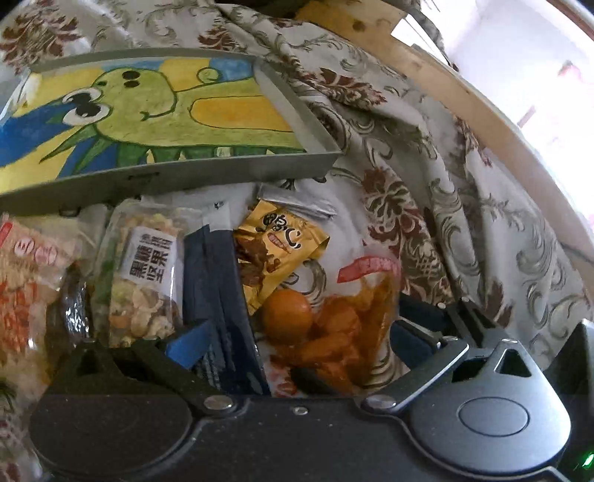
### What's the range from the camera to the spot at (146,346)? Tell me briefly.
Roughly 83 mm.

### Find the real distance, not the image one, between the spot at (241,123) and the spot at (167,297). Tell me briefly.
That's roughly 231 mm.

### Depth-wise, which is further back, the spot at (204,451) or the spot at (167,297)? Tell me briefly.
It would be the spot at (167,297).

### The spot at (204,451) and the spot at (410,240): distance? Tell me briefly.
I get 271 mm.

